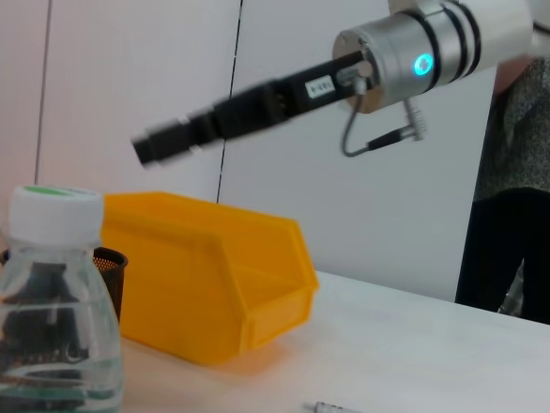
**Question:** Which of the surface at (367, 126) and the surface at (116, 329) is at the front, depth-wise?
**Answer:** the surface at (116, 329)

**Question:** Which lies at a shorter distance from the camera: the surface at (321, 247) or the surface at (420, 380)?
**Answer:** the surface at (420, 380)

**Question:** Quick one: depth of the surface at (425, 159)?
**Answer:** 85.1 centimeters

**Question:** Is the gap between the camera and the surface at (95, 269) smaller than 9.4 centimeters?
**Answer:** no

